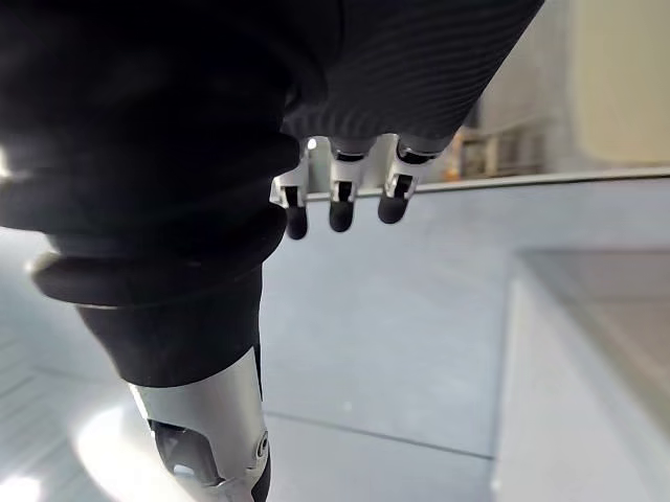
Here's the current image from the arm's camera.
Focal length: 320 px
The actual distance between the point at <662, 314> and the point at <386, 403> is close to 62.7 cm.
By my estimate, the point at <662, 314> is 32.3 cm from the camera.
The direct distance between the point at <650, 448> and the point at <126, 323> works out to 29.8 cm.
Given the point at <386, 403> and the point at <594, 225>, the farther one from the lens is the point at <386, 403>.
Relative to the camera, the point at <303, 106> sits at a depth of 7.4 cm.
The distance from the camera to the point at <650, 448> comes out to 19.4 cm.
